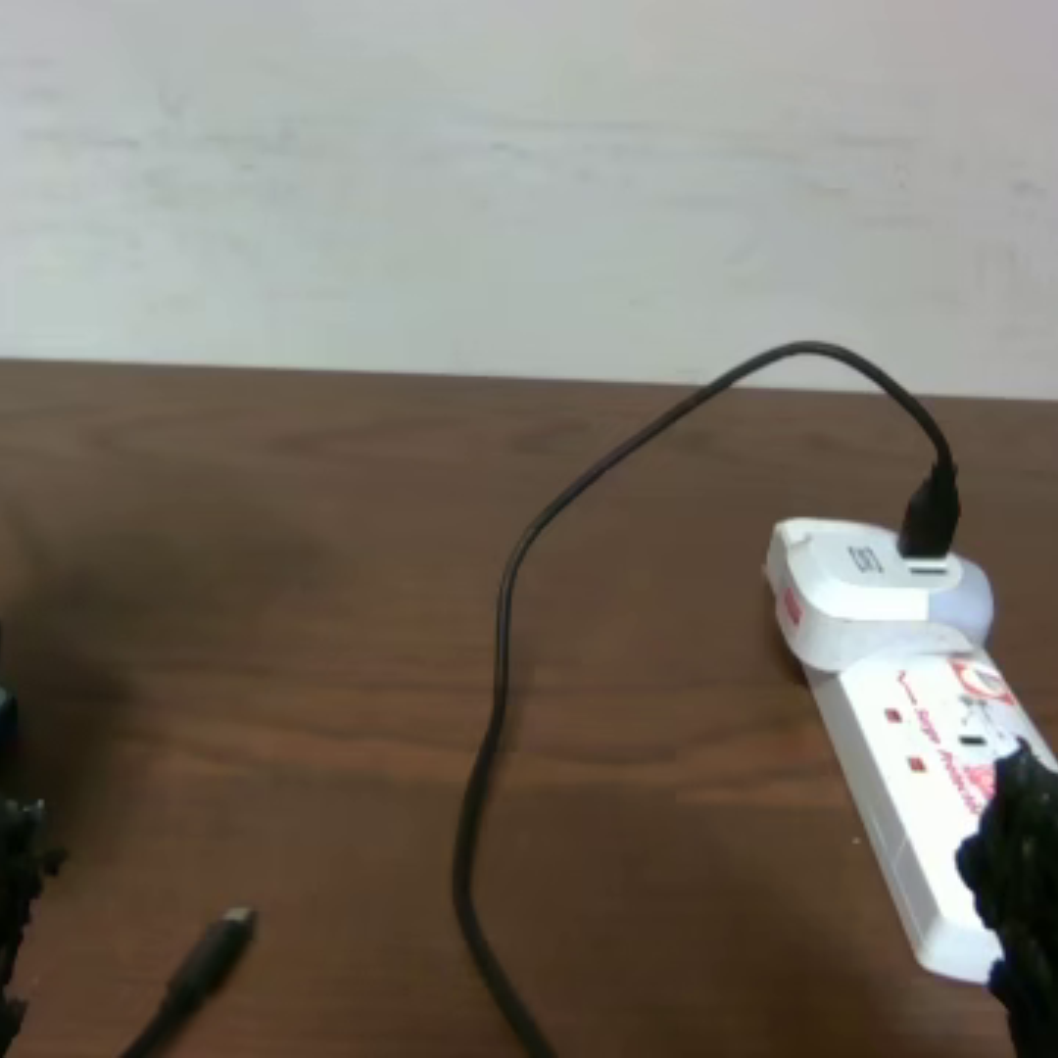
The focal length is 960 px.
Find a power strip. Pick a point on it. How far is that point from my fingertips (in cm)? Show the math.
Where the fingertips would meet: pixel (477, 874), depth ≈ 9.5 cm
Power strip: pixel (883, 618), depth ≈ 32.6 cm
Forward = object depth - fingertip depth = 32.6 - 9.5 = 23.1 cm
Right of the fingertips ≈ 13.9 cm
Down from the fingertips ≈ -0.3 cm
Distance = √(forward² + right² + down²) = √(23.1² + 13.9² + (-0.3)²) = 27.0 cm
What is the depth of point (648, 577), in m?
0.424
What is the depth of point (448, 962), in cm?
26.3
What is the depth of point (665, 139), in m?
0.538
